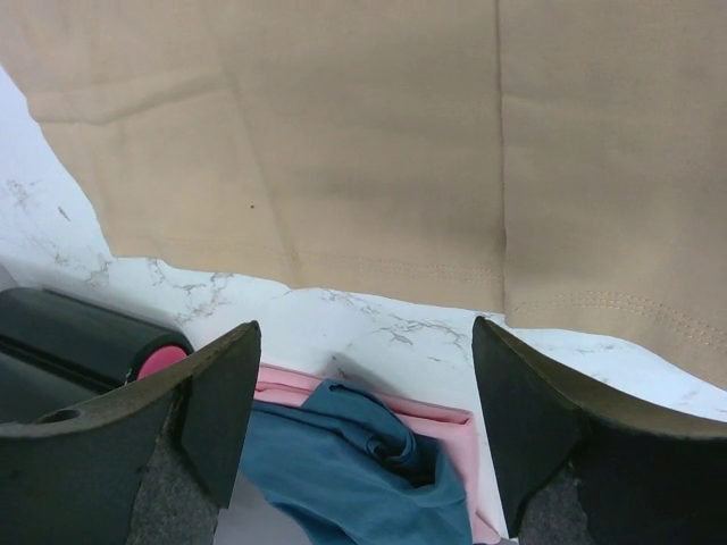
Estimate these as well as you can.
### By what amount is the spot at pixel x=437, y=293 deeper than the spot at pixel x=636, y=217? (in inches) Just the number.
2.5

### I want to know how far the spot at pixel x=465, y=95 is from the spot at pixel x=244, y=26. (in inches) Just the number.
3.6

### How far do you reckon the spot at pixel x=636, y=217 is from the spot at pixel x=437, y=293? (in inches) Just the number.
3.6

